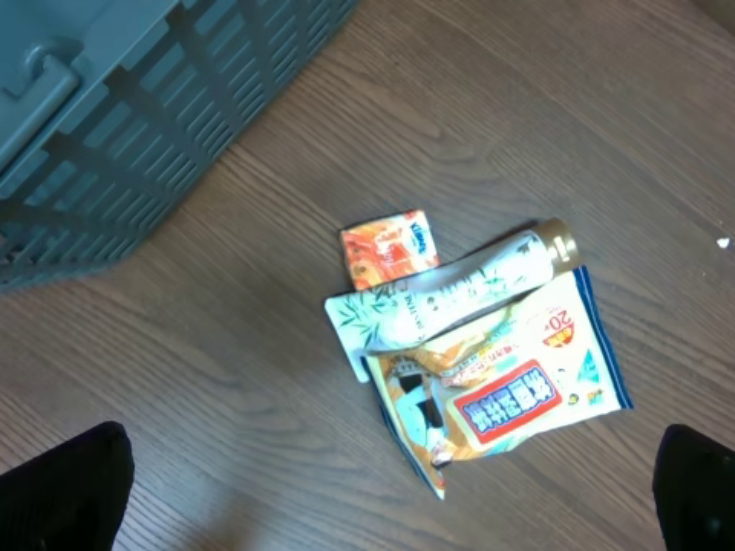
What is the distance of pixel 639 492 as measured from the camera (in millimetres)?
449

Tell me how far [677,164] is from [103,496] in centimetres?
52.7

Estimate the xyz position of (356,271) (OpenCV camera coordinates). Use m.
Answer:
(-0.009, -0.003, 0.415)

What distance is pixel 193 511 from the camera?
431mm

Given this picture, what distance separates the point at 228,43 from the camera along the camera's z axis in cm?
27.1

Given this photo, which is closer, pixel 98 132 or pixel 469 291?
pixel 98 132

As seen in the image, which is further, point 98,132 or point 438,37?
point 438,37

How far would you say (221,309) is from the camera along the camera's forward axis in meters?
0.436

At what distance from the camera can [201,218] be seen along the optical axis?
0.437m

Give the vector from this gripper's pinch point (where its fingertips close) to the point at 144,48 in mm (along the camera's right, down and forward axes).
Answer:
(-95, -128, 114)

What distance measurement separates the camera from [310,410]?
0.438 metres

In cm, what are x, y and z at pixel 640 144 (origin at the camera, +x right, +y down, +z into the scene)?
(25.9, -12.4, 45.9)

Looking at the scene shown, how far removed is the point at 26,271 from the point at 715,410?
22.21 inches

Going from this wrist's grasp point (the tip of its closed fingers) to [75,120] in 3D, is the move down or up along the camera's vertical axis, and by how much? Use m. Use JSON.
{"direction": "up", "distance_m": 0.098}

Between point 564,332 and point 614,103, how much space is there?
0.742ft

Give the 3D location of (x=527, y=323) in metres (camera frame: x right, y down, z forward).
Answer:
(0.137, 0.041, 0.419)

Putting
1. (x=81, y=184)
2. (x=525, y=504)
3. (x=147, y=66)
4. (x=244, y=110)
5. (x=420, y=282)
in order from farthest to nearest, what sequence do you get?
(x=525, y=504), (x=420, y=282), (x=244, y=110), (x=81, y=184), (x=147, y=66)

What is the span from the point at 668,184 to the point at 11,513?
0.529 metres

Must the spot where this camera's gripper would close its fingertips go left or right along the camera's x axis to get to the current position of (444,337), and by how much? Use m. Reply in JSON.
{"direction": "right", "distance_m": 0.063}

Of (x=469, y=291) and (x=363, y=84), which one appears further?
(x=363, y=84)

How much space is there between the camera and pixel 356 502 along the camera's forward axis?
437mm

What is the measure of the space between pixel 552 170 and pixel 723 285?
0.201 m

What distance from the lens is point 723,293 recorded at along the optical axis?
459mm

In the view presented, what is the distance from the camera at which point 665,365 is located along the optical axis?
0.454 metres

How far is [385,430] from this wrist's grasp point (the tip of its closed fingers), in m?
0.361

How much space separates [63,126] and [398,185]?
0.286m

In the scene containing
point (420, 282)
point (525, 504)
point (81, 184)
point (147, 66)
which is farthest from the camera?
point (525, 504)
